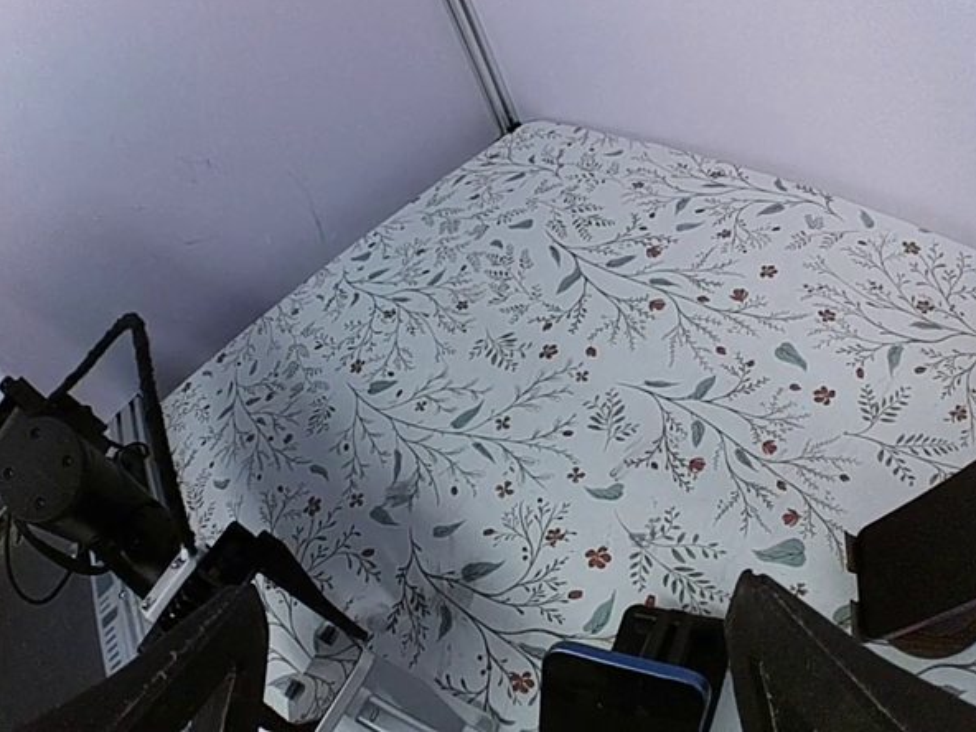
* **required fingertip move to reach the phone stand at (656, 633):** right 9.1 cm, then down 17.5 cm, then forward 11.0 cm
